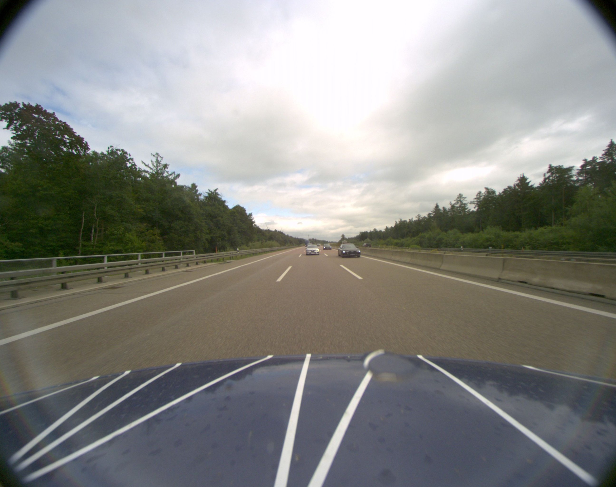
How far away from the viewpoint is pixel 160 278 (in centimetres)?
1177

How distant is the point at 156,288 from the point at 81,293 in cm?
228

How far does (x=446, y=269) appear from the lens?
10.8 m

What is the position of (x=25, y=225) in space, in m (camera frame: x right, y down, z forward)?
(-44.16, -3.12, 33.68)

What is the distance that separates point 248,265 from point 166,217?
161ft

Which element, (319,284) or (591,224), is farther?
(591,224)

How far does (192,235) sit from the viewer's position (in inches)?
2232

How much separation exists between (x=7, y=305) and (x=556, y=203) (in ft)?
340

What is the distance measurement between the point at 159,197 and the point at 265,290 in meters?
59.4

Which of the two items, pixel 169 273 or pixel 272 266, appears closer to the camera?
pixel 169 273

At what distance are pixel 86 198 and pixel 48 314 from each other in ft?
164

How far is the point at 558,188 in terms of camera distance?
2616 inches

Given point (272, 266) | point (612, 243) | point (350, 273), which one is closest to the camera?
point (350, 273)

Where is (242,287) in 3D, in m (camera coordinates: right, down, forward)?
(-2.71, 1.67, 8.72)

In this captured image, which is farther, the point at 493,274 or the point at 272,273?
the point at 272,273

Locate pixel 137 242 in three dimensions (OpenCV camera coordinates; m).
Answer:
(-29.60, -0.52, 37.28)

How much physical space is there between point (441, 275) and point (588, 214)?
143ft

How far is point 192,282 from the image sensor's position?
410 inches

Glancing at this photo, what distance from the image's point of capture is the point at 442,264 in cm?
1123

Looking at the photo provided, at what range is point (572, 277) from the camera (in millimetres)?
5670

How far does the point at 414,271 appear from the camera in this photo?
459 inches

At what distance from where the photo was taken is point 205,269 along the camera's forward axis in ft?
52.9

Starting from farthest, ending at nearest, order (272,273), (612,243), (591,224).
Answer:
(591,224)
(612,243)
(272,273)
